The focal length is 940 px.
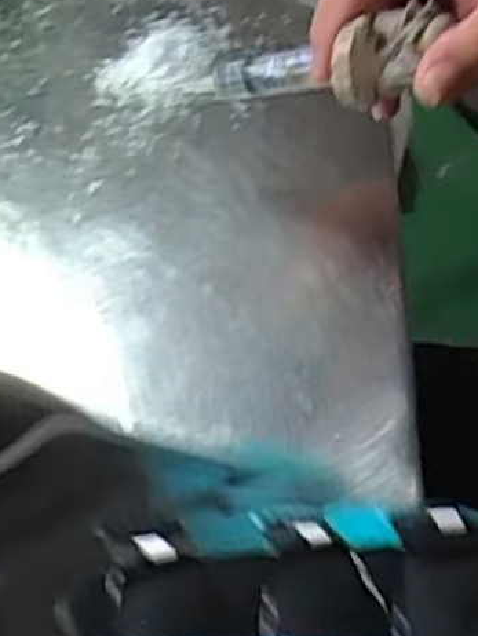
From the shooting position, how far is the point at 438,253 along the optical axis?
3.903ft

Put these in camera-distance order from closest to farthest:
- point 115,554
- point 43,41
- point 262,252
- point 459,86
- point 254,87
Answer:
point 115,554
point 459,86
point 254,87
point 262,252
point 43,41

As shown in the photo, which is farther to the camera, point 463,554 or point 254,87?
point 254,87

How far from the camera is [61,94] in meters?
0.473

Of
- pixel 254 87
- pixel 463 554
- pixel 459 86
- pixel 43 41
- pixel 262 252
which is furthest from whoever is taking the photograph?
pixel 43 41

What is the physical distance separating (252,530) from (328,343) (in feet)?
0.779

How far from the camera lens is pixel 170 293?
1.378 ft

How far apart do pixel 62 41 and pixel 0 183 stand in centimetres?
9.6

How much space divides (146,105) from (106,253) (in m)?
0.093

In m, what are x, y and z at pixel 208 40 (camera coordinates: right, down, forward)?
(-0.016, -0.150, 0.496)

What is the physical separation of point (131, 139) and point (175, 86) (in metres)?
0.042

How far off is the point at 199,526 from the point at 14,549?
3.7 cm

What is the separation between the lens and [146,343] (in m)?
0.407

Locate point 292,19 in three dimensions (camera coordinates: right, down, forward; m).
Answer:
(0.029, -0.162, 0.500)

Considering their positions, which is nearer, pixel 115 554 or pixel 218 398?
pixel 115 554

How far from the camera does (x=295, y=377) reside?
40.3 centimetres

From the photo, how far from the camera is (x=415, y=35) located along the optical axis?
13.47 inches

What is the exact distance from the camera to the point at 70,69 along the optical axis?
48.1 centimetres

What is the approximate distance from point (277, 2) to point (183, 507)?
38.9 cm

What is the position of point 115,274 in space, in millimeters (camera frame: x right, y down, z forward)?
(-56, -20, 424)

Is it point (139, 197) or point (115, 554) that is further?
point (139, 197)

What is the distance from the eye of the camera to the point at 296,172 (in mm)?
459

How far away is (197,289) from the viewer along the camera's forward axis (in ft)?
1.387
